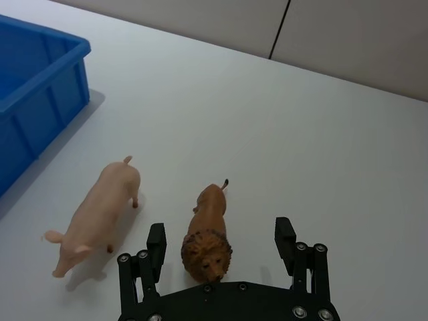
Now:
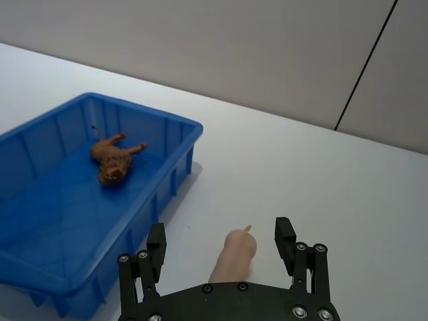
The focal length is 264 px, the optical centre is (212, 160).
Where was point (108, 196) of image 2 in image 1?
out of view
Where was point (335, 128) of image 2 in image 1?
[269, 56]
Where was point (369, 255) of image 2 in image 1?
[277, 179]
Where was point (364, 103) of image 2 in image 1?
[297, 24]
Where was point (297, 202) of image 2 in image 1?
[211, 130]
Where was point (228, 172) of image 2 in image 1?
[136, 102]
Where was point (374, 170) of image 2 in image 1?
[299, 96]
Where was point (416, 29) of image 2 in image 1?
out of view
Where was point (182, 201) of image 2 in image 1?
[74, 134]
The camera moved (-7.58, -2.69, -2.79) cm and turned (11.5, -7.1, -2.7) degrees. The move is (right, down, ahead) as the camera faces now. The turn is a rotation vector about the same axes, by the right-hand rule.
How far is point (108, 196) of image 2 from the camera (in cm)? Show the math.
Match in image 1: out of view, so can't triangulate
Depth ≈ 31.3 cm
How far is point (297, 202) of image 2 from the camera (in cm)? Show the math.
Match in image 1: (211, 130)
Lens distortion: small
Corrected for the turn = (211, 130) rotated by (-11.5, 7.1, 2.7) degrees = (244, 184)
Shift in x = 244 - 297 = -53 px
Pixels from centre = 244 - 212 = 32 px
Depth = (focal length * move right - pixels from centre * move ahead) / shift = (264 * (-7.58) - 32 * (-2.79)) / (-53) = (-2001.12 - (-89.28)) / (-53) = -1911.84 / (-53) = 36.1 cm
